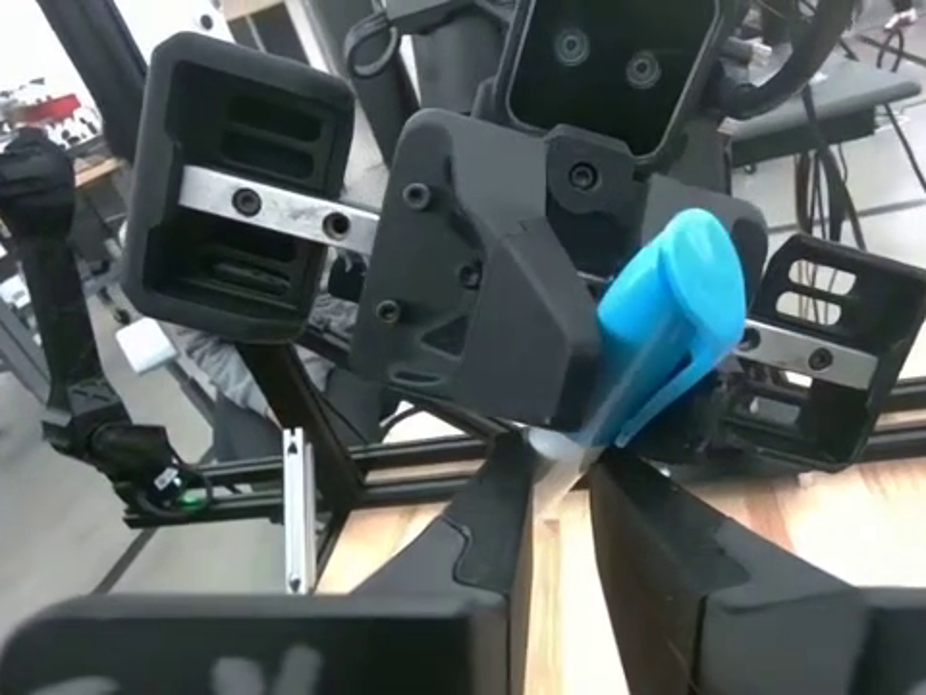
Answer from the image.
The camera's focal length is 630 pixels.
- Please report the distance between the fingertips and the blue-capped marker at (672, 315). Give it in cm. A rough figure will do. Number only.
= 4
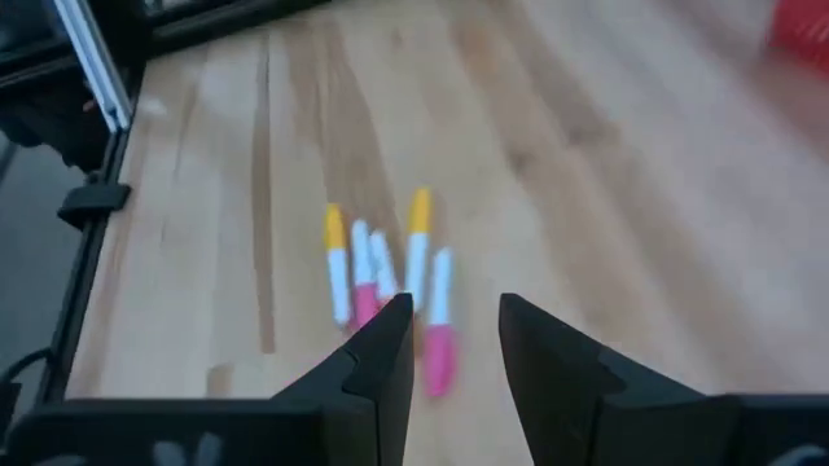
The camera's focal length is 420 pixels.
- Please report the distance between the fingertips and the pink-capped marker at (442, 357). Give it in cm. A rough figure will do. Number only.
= 13
